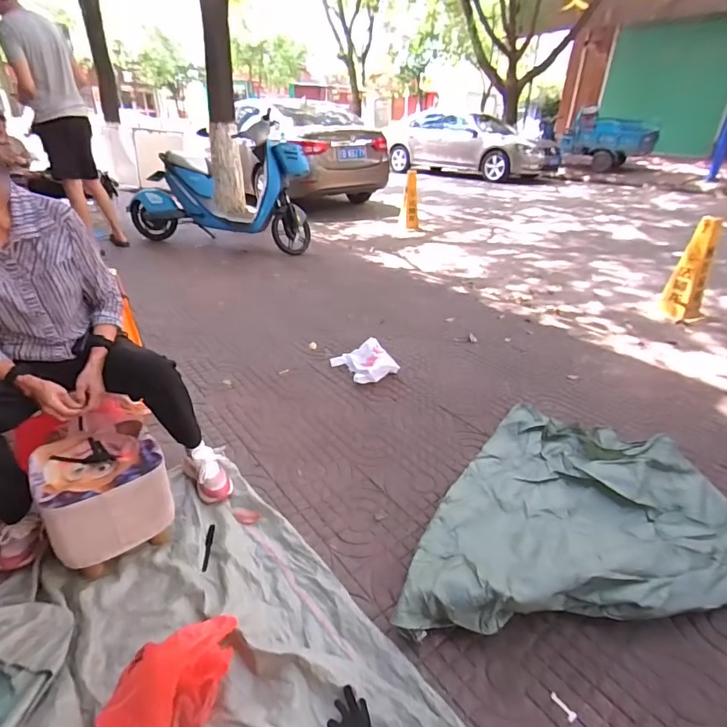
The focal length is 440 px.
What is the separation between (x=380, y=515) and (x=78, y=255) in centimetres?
102.3

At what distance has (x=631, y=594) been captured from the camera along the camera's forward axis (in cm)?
93.0

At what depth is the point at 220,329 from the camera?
2.169 meters

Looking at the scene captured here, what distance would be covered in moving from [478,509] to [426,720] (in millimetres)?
495

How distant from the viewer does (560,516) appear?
1162mm

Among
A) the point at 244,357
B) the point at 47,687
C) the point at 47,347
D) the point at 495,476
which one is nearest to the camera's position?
the point at 47,687

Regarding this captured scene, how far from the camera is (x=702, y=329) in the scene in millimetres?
2303

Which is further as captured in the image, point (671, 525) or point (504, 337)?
point (504, 337)

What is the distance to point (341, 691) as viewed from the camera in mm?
802

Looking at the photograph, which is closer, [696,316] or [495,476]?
[495,476]

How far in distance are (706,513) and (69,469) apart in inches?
63.45

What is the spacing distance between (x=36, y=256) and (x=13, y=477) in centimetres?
50.9

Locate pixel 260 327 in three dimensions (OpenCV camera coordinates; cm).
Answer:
(-51.5, -17.8, 219.1)

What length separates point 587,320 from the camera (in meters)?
2.586

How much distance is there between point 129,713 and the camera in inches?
26.92

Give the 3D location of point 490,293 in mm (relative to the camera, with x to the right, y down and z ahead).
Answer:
(819, -450, 2830)

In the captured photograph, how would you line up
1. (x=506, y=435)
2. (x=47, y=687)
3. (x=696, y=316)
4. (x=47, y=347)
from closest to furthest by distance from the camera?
(x=47, y=687) → (x=47, y=347) → (x=506, y=435) → (x=696, y=316)

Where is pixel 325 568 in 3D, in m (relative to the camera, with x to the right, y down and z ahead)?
(-0.089, 0.482, 1.033)

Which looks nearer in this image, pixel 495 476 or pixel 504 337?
pixel 495 476

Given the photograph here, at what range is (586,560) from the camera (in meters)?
0.970

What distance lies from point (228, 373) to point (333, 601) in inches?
42.15

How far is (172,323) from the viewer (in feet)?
7.237

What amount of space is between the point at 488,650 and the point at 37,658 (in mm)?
872
